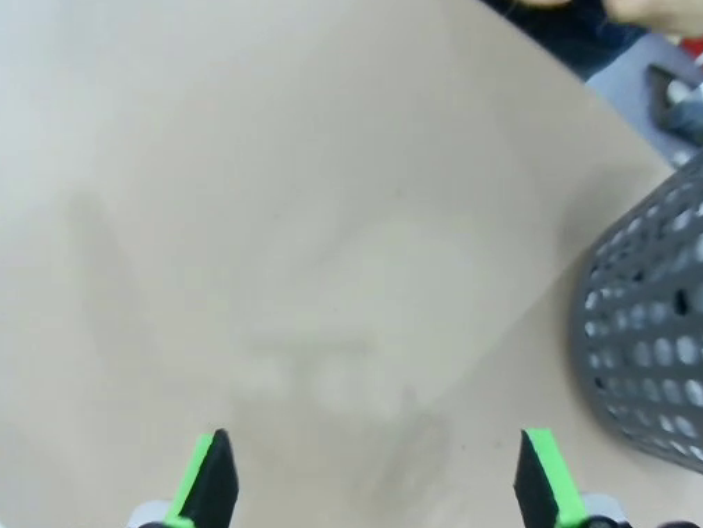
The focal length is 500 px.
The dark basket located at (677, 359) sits 8.2 inches from the camera.
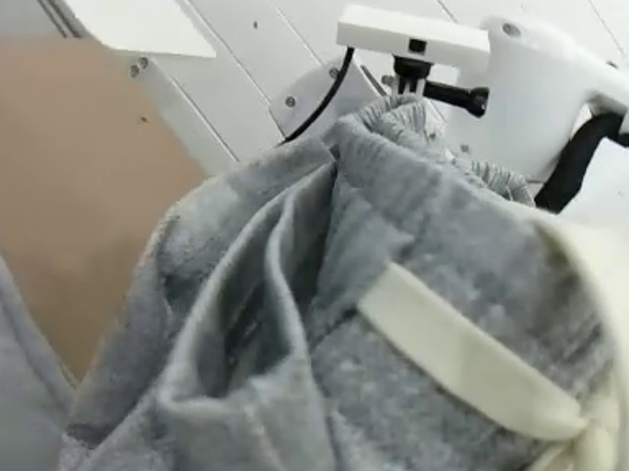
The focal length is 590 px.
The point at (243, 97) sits 62.0 inches from the camera.
